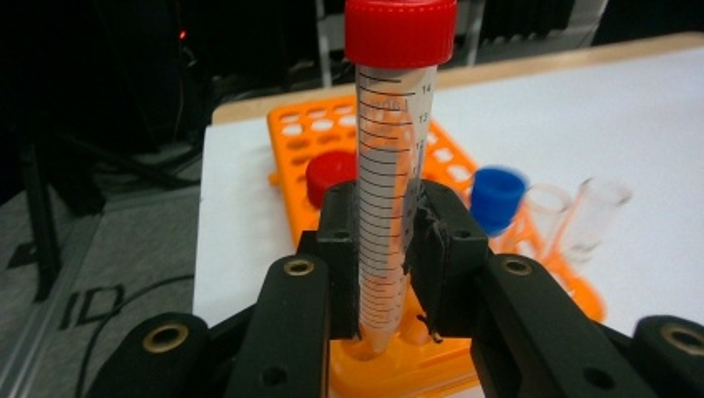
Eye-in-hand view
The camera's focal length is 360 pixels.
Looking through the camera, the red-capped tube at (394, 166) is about 8 cm away.
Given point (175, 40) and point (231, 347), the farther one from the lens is point (175, 40).
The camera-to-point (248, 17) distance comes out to 154 cm.
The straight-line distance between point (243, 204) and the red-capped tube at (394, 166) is 23 cm.
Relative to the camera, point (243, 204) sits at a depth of 29 cm.
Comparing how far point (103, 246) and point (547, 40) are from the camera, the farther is point (547, 40).
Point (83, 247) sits 113 cm from the camera.
